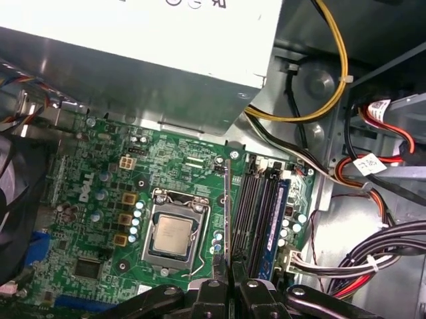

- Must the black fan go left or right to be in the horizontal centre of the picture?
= right
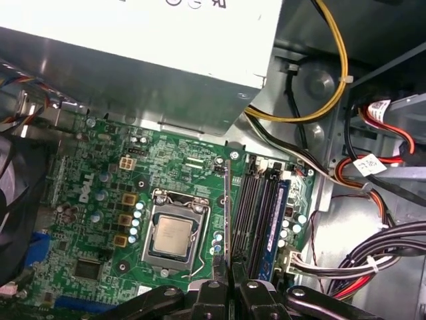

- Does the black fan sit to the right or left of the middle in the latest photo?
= left
